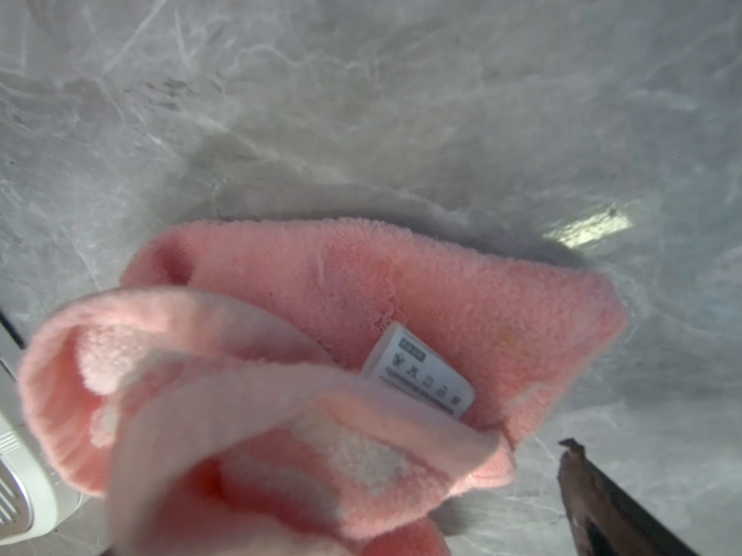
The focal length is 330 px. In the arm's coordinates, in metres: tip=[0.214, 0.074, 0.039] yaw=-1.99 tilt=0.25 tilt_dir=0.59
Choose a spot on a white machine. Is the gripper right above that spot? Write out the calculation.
White machine: pixel (17, 503)
Where the gripper would land: (419, 395)
Error right in the picture: about -0.198 m
Error up in the picture: about -0.074 m
Picture right, in the arm's axes = (cos(yaw), sin(yaw)) = (cos(-1.99), sin(-1.99)) = (-0.407, -0.913)
Picture up, in the arm's axes = (-sin(yaw), cos(yaw)) = (0.913, -0.407)
Move = error right * picture right + error up * picture up = -0.198 * (-0.407, -0.913) + (-0.074) * (0.913, -0.407) = (0.013, 0.211) m
New position = tip + move = (0.214, 0.074) + (0.013, 0.211) = (0.227, 0.285) m
Length of the move = sqrt(0.013^2 + 0.211^2) = 0.211 m
Lined up (within 0.02 m)? 0.211 >= 0.02, so no
